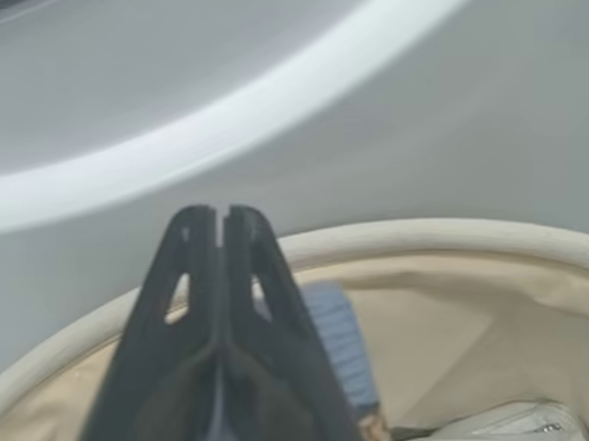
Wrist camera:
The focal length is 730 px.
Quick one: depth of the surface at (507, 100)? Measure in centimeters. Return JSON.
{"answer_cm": 24.3}
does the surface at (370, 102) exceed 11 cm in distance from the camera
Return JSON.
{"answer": true}
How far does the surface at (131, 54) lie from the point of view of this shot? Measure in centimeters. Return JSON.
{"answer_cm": 23.0}
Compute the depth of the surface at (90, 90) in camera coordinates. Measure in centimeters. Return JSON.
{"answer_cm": 23.9}
